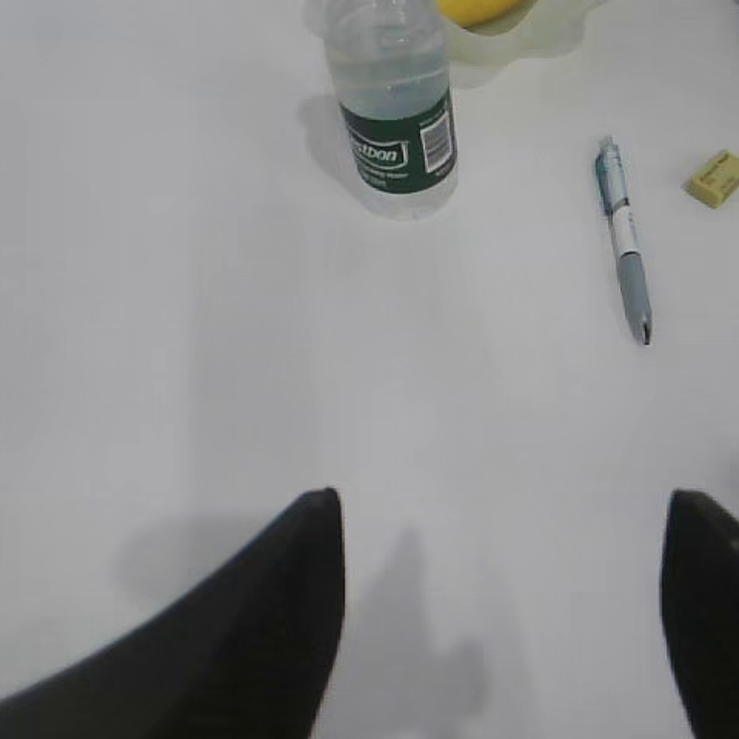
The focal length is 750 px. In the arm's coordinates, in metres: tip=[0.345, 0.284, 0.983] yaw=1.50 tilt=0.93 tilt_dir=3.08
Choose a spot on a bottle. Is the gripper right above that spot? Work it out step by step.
Bottle: pixel (385, 45)
Where the gripper would land: (500, 708)
Gap right in the image ≈ -0.051 m
Gap up in the image ≈ 0.262 m
Image right, in the arm's axes = (cos(yaw), sin(yaw)) = (cos(1.50), sin(1.50)) = (0.071, 0.997)
Image up, in the arm's axes = (-sin(yaw), cos(yaw)) = (-0.997, 0.071)
Move = gap right * image right + gap up * image up = -0.051 * (0.071, 0.997) + 0.262 * (-0.997, 0.071) = (-0.265, -0.032) m
Goal = tip + move = (0.345, 0.284) + (-0.265, -0.032) = (0.080, 0.252) m
Distance to move = sqrt((-0.265)^2 + (-0.032)^2) = 0.267 m
Lined up (within 0.02 m)? 0.267 >= 0.02, so no
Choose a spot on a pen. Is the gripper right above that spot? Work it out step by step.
Pen: pixel (611, 180)
Where the gripper would land: (500, 708)
Gap right in the image ≈ 0.065 m
Gap up in the image ≈ 0.271 m
Image right, in the arm's axes = (cos(yaw), sin(yaw)) = (cos(1.50), sin(1.50)) = (0.071, 0.997)
Image up, in the arm's axes = (-sin(yaw), cos(yaw)) = (-0.997, 0.071)
Move = gap right * image right + gap up * image up = 0.065 * (0.071, 0.997) + 0.271 * (-0.997, 0.071) = (-0.266, 0.084) m
Goal = tip + move = (0.345, 0.284) + (-0.266, 0.084) = (0.079, 0.368) m
Distance to move = sqrt((-0.266)^2 + 0.084^2) = 0.279 m
Lined up (within 0.02 m)? 0.279 >= 0.02, so no
